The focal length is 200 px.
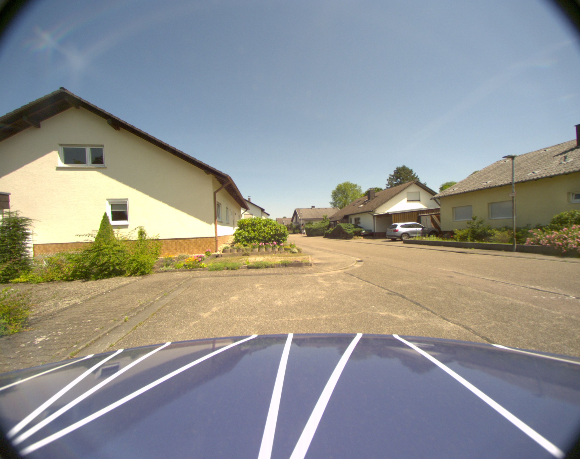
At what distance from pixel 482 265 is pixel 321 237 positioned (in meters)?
26.7

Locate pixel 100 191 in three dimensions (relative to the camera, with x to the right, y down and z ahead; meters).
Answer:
(-9.30, -1.96, 9.94)

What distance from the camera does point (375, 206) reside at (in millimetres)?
25362

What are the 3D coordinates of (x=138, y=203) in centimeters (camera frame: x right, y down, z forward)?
(-763, -140, 1017)

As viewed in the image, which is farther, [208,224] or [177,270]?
[208,224]

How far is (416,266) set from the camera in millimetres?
8778

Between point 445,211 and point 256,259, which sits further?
point 445,211

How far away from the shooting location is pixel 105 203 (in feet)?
32.8

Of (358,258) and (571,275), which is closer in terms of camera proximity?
(571,275)

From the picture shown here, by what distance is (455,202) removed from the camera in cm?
1762

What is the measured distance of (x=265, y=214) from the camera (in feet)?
180

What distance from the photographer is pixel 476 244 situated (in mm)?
13543

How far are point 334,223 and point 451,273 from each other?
1127 inches

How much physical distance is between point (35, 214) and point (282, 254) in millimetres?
11976

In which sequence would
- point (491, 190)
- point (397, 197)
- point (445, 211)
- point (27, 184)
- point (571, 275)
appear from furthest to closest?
1. point (397, 197)
2. point (445, 211)
3. point (491, 190)
4. point (27, 184)
5. point (571, 275)

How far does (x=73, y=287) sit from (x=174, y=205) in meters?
5.43

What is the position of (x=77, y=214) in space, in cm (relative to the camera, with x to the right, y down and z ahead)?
(-1031, -82, 981)

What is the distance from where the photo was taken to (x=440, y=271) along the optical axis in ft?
25.4

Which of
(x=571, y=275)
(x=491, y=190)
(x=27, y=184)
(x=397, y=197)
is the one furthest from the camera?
(x=397, y=197)

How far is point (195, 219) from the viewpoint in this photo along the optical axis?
1053 centimetres

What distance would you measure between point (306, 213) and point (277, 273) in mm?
48237

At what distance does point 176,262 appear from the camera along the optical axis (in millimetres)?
9564

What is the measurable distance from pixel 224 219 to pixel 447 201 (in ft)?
63.1
